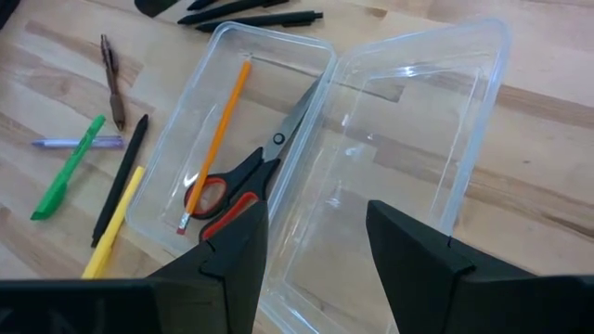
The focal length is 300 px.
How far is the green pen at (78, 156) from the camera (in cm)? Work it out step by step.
Real size ≈ 13.0 cm
Opposite edges: (39, 219), (103, 117)
Size in the image = √((103 − 39)² + (219 − 117)²) = 120 px
Distance = focal length × real size / size in the image = 300 × 13.0 / 120 = 32.5 cm
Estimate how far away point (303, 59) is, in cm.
29.8
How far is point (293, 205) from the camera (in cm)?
26.4
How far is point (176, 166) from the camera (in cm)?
30.2
